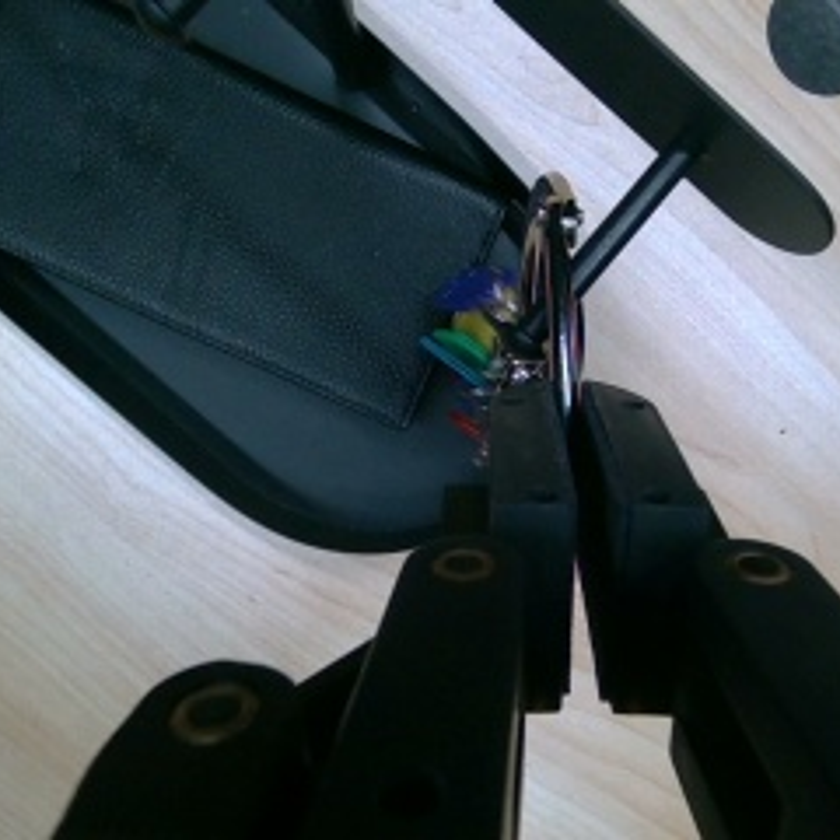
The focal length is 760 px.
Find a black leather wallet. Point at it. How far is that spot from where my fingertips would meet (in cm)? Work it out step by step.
Where the fingertips would meet: at (562, 464), depth ≈ 11.2 cm
Black leather wallet: at (176, 183), depth ≈ 26.4 cm
Ahead = object depth - fingertip depth = 26.4 - 11.2 = 15.2 cm
Right of the fingertips ≈ -12.2 cm
Down from the fingertips ≈ -8.9 cm
Distance = √(ahead² + right² + down²) = √(15.2² + (-12.2)² + (-8.9)²) = 21.4 cm
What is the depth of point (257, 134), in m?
0.264
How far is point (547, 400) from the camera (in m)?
0.111
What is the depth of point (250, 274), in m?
0.269
